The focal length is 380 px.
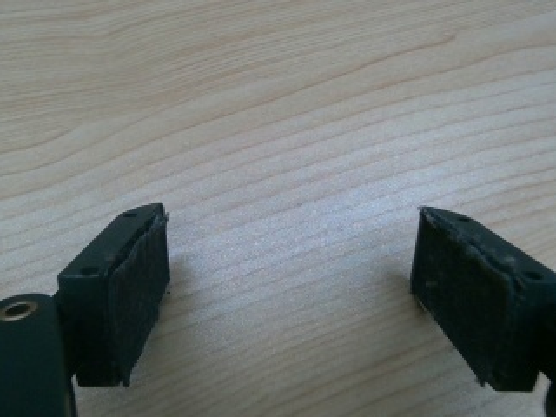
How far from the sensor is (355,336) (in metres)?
0.107

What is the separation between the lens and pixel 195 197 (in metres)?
0.122

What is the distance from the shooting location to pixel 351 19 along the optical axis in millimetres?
171

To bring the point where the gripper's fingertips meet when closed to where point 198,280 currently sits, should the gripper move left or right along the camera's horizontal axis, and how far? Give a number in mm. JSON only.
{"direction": "left", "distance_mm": 26}

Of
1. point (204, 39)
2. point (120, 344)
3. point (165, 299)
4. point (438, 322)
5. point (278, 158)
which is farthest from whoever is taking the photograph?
point (204, 39)

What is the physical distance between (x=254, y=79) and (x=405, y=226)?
3.17 inches

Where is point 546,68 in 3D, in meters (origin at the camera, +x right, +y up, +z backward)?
(0.112, 0.058, -0.163)

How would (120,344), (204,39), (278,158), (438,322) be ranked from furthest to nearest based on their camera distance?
(204,39)
(278,158)
(438,322)
(120,344)

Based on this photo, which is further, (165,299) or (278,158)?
(278,158)

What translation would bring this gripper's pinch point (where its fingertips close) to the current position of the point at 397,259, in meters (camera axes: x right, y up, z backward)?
(0.034, -0.008, -0.005)

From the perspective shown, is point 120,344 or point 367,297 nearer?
point 120,344

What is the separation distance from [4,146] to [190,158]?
0.216 ft

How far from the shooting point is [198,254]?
0.374 feet

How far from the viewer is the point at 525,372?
70mm

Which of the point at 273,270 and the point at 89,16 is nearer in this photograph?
the point at 273,270

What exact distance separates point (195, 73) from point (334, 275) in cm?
9.6

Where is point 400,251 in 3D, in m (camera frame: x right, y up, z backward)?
(0.038, -0.013, -0.120)

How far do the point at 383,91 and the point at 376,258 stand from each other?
0.071 meters

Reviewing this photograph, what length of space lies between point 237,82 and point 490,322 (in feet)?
0.387

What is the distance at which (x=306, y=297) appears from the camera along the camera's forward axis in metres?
0.111

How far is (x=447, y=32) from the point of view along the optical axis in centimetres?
17.2

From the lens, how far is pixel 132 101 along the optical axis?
0.458ft

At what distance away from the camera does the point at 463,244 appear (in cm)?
7.8

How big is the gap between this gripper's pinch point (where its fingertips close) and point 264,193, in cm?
1.8

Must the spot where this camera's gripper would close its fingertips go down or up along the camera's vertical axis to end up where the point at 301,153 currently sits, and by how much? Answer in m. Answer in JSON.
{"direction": "up", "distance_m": 0.027}

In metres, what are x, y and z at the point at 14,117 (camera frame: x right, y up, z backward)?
(-0.097, 0.034, -0.132)

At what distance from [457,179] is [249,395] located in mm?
97
